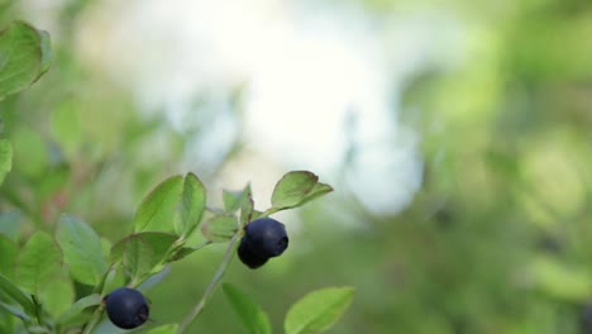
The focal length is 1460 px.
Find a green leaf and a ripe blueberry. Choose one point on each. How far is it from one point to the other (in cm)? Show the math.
Green leaf: at (81, 249), depth ≈ 24.7 cm
Ripe blueberry: at (262, 242), depth ≈ 24.0 cm
Gap in the image plane ≈ 3.1 cm
Depth gap = 24.7 - 24.0 = 0.7 cm
Straight-line distance = √(gap in the image plane² + depth gap²) = √(3.1² + 0.7²) = 3.2 cm
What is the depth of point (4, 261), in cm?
24.9
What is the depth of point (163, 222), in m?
0.246
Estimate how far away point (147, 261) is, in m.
0.236
